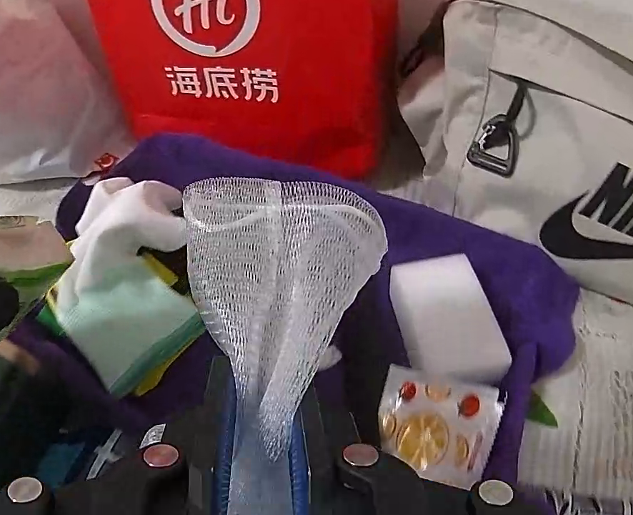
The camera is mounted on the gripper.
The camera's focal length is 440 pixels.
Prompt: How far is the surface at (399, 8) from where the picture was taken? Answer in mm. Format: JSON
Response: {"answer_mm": 343}

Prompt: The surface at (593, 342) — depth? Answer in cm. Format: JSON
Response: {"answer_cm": 25.9}

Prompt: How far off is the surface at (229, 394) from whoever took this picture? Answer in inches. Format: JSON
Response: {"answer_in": 3.9}

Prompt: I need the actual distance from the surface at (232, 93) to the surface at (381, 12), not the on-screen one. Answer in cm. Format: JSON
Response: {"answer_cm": 12.6}

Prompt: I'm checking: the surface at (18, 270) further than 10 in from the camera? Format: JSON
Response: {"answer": false}

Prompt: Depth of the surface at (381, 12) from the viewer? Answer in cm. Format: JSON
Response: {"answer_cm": 26.2}

